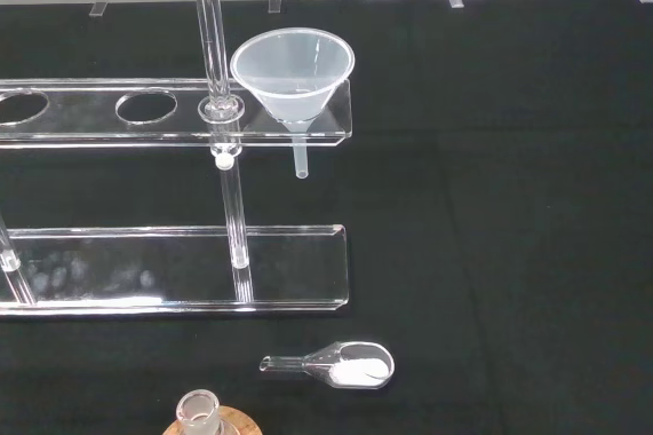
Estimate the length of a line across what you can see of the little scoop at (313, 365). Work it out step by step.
Real size ≈ 10.8 cm
Endpoints: (260, 365), (393, 365)
Size in the image = 393 - 260 = 133 px
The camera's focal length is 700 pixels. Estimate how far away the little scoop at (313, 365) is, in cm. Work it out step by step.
Depth = focal length * real size / size in the image = 700 * 10.8 / 133 = 56.8 cm
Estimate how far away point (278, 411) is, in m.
0.539
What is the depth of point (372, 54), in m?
0.934
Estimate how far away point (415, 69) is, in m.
0.907
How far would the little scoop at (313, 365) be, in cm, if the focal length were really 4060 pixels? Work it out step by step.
Depth = focal length * real size / size in the image = 4060 * 10.8 / 133 = 329.7 cm
